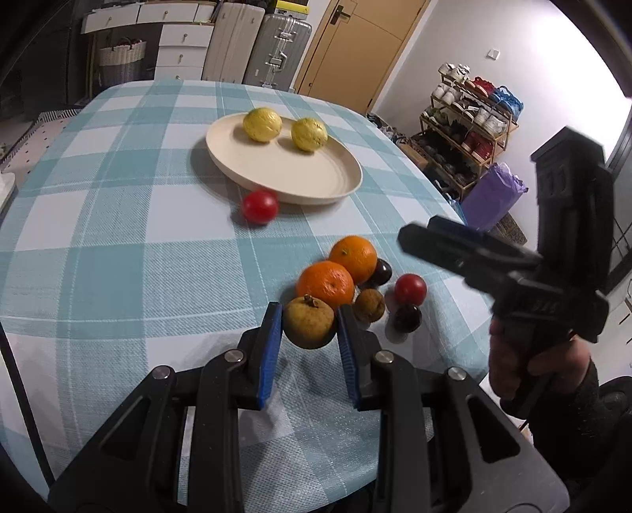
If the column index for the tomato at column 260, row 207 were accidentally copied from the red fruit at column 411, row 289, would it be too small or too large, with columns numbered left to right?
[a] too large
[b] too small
[a] too large
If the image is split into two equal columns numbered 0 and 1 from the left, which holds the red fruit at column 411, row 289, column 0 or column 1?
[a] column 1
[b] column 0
[a] column 1
